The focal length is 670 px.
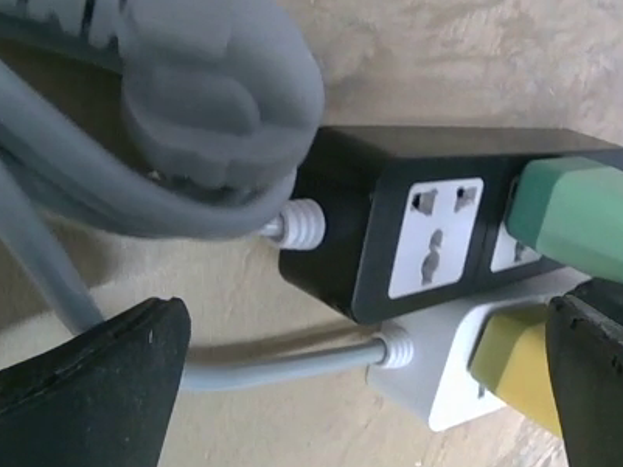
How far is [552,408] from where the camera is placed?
20.4 centimetres

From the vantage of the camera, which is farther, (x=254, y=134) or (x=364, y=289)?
(x=364, y=289)

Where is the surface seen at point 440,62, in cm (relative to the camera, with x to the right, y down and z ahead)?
(4.2, -5.6, 21.1)

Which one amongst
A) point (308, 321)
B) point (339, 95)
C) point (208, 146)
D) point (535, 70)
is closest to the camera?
point (208, 146)

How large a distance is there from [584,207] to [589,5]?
11.7cm

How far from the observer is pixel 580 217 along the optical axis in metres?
0.187

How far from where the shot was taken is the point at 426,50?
0.205m

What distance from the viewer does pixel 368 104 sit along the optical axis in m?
0.197

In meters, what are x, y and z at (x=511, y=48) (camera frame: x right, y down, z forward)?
(0.073, -0.068, 0.234)

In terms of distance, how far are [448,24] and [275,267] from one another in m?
0.094

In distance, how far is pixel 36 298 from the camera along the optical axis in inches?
6.10

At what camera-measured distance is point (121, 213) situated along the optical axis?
116 millimetres

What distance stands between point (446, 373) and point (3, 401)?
0.156 m

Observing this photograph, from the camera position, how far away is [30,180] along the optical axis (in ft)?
0.371

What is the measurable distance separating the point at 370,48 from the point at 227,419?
0.118m

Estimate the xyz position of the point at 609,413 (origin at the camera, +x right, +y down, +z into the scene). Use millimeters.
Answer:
(47, 28, 101)

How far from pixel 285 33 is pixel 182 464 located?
14.0 cm

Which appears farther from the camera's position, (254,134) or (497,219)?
(497,219)

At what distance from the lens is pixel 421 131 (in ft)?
0.670

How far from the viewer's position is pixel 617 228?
0.178m

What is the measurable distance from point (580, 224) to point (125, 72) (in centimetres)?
13.5

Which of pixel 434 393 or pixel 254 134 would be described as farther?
pixel 434 393

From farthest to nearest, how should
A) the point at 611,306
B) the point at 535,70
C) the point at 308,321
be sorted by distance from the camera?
the point at 535,70, the point at 308,321, the point at 611,306
